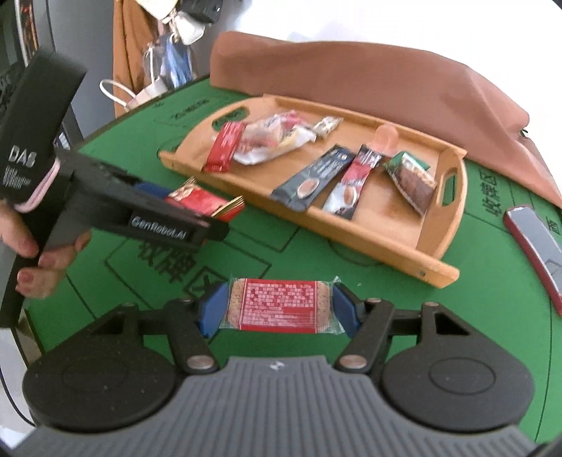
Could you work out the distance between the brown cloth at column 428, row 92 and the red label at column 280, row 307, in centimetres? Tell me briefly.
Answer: Around 47.5cm, point to point.
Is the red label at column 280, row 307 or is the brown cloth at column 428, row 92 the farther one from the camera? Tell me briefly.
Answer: The brown cloth is further away.
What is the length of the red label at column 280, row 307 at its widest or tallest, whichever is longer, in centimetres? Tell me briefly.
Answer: About 4.0cm.
